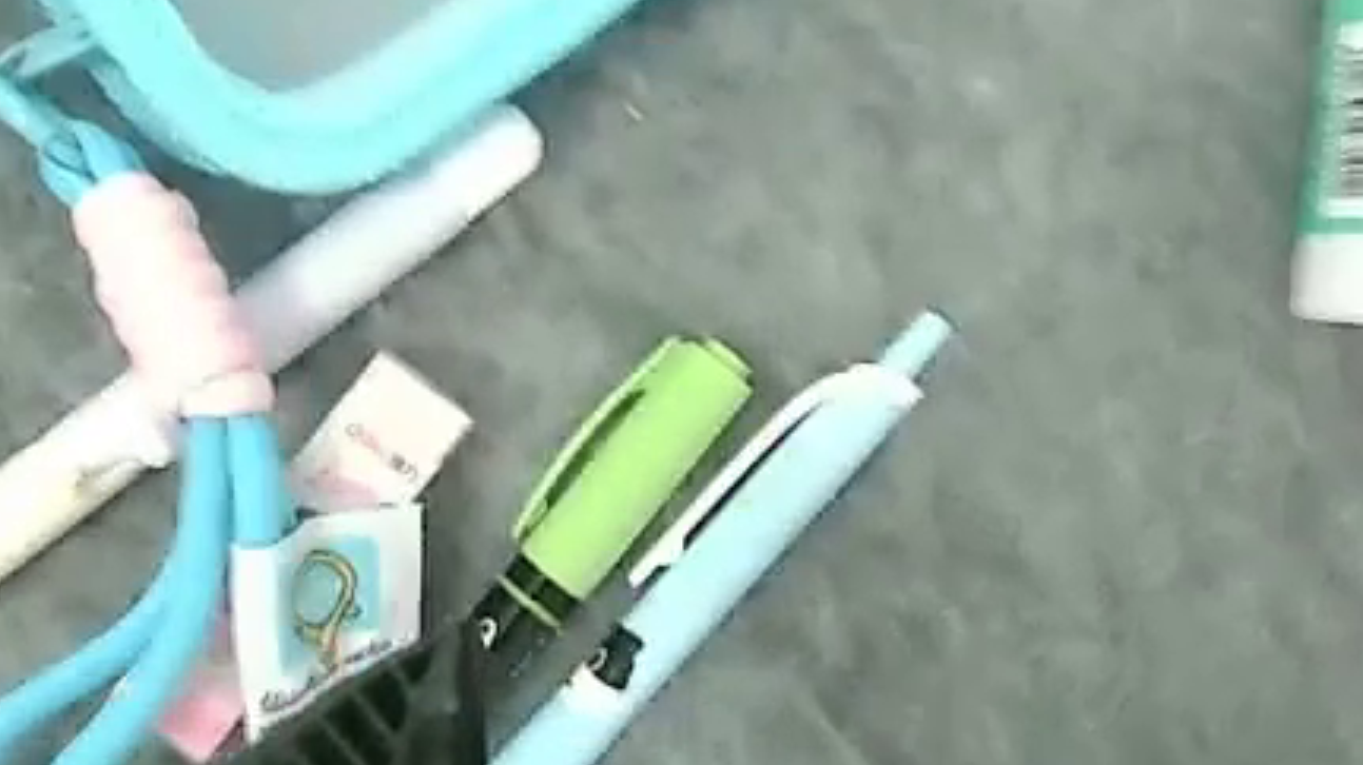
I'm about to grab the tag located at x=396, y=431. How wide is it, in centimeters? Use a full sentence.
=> The estimated width of the tag located at x=396, y=431 is 2.1 cm.
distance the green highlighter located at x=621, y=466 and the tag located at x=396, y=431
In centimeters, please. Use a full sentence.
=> Taking depth into account, the green highlighter located at x=621, y=466 and the tag located at x=396, y=431 are 3.2 cm apart.
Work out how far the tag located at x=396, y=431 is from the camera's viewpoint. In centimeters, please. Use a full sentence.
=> The z-distance from the camera to the tag located at x=396, y=431 is 19.1 cm.
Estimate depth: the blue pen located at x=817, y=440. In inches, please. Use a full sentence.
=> In camera coordinates, the blue pen located at x=817, y=440 has a depth of 8.2 in.
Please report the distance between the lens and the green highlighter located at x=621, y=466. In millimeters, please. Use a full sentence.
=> From the lens, the green highlighter located at x=621, y=466 is about 202 mm away.
